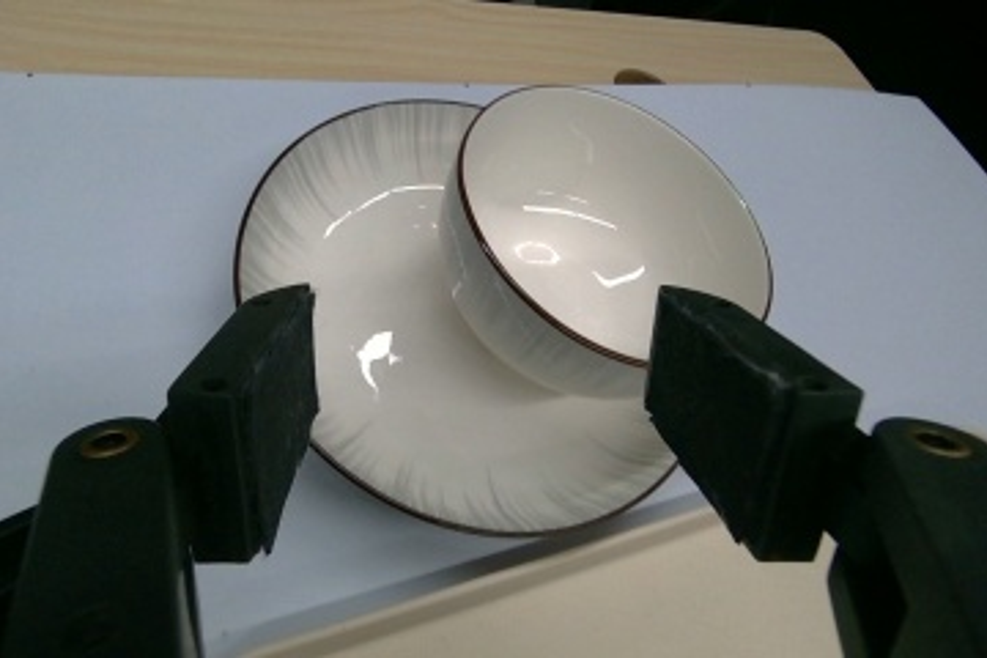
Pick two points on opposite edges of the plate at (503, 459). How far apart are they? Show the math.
Actual size ≈ 16.8 cm
Edges: (312, 129), (539, 533)
Size in the image = √((539 − 312)² + (533 − 129)²) = 463 px
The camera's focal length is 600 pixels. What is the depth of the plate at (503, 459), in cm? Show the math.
Distance from the camera = focal length × actual size / size in the image = 600 × 16.8 / 463 = 21.8 cm
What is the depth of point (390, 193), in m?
0.255
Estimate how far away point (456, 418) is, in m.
0.218
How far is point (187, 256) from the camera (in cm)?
22.5
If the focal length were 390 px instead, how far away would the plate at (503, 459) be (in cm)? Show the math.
Distance from the camera = focal length × actual size / size in the image = 390 × 16.8 / 463 = 14.2 cm
